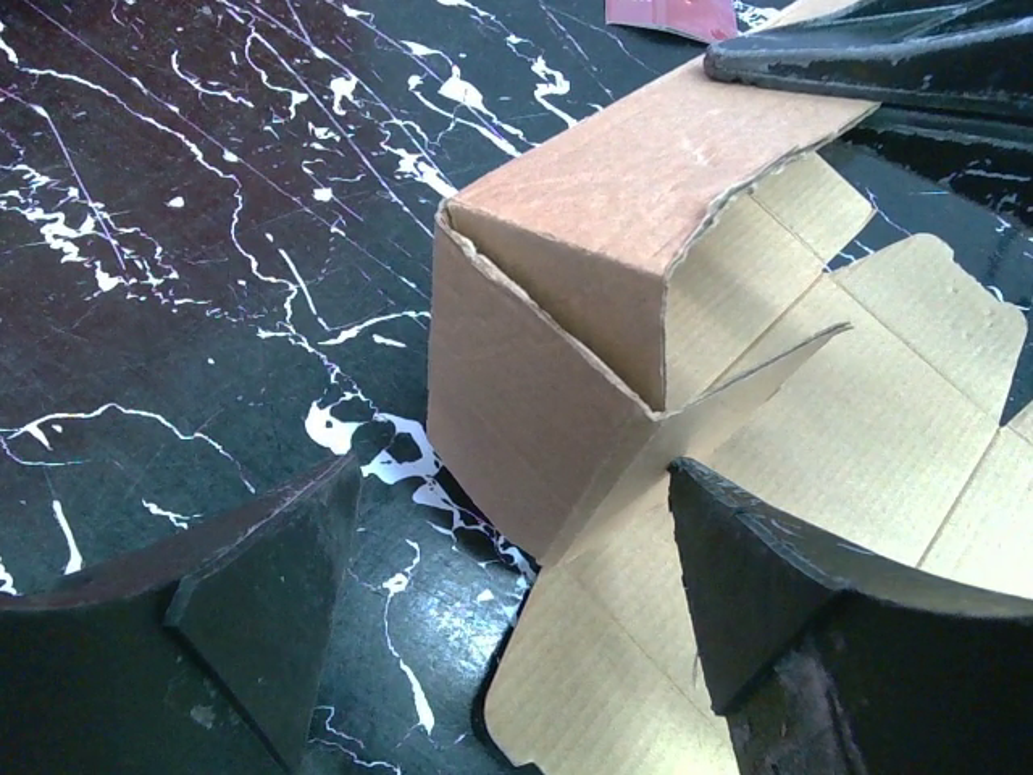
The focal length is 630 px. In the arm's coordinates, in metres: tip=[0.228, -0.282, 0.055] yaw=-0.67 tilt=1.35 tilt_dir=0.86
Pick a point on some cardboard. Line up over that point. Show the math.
Cardboard: at (639, 307)
Spot straight below the gripper: (510, 474)
Offset right in the image ≈ 0.008 m
Offset up in the image ≈ 0.003 m
Image right, in the arm's axes = (cos(yaw), sin(yaw)) = (cos(-0.67), sin(-0.67)) = (0.784, -0.621)
Image up, in the arm's axes = (-sin(yaw), cos(yaw)) = (0.621, 0.784)
Move = offset right * image right + offset up * image up = 0.008 * (0.784, -0.621) + 0.003 * (0.621, 0.784) = (0.008, -0.003) m
Goal = tip + move = (0.228, -0.282) + (0.008, -0.003) = (0.236, -0.285) m
Length of the move = sqrt(0.008^2 + (-0.003)^2) = 0.009 m
Lined up to begin with (within 0.02 m)? 0.009 < 0.02, so yes
